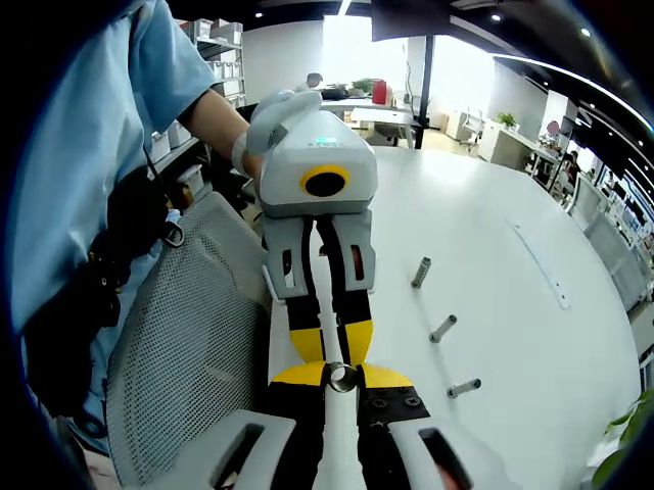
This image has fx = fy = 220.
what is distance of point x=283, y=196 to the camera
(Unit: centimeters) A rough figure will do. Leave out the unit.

13

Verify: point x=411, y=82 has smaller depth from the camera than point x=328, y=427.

no

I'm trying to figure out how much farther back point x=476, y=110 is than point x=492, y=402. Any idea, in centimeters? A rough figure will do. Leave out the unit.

248

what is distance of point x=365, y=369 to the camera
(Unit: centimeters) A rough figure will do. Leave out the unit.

10

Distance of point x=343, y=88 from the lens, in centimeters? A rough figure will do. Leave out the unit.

251

